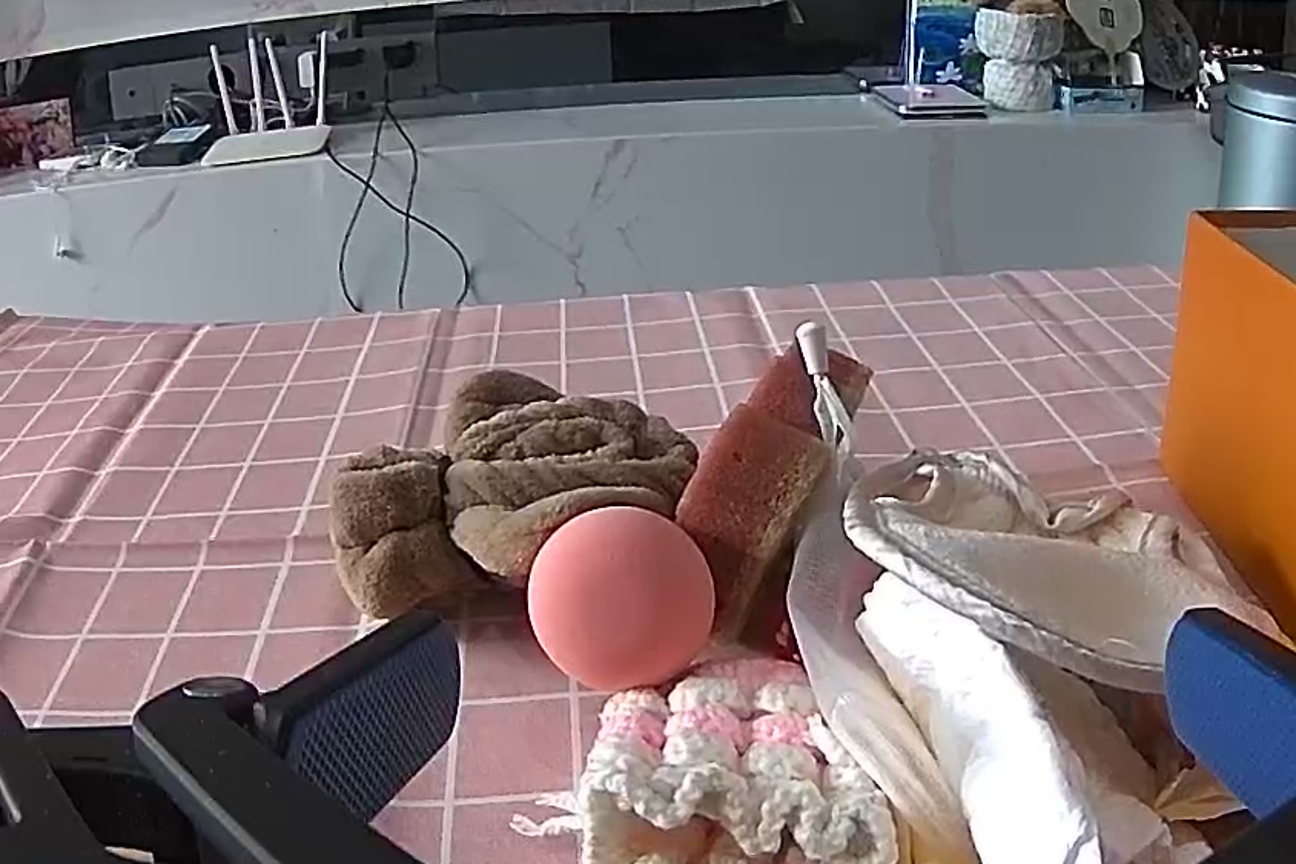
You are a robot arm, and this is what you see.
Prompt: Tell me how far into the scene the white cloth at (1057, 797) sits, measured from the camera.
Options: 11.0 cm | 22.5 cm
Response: 22.5 cm

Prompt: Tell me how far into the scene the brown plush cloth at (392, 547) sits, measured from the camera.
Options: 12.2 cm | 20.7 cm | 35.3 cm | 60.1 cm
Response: 35.3 cm

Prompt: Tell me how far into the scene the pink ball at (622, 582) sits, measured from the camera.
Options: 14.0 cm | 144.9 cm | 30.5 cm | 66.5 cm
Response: 30.5 cm

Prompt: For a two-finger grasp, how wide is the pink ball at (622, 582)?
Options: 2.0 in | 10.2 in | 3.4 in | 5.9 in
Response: 2.0 in

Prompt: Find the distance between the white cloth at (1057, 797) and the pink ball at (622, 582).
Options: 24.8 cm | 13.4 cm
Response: 13.4 cm

